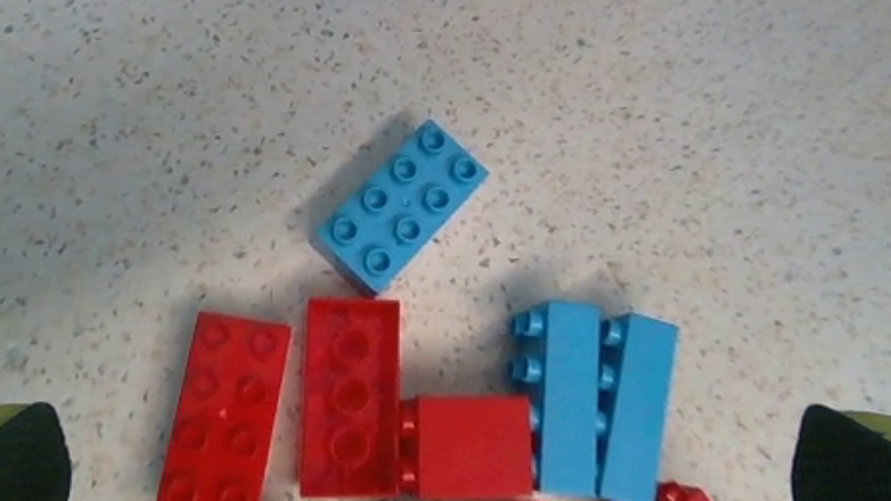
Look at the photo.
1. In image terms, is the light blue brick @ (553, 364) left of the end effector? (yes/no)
No
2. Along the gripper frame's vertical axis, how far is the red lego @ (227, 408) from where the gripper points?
Down 0.112 metres
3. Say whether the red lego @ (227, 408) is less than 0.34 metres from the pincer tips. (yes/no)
Yes
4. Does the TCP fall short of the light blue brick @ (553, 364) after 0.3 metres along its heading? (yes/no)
No
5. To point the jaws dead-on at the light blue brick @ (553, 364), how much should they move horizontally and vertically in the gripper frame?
Right 0.042 metres; down 0.108 metres
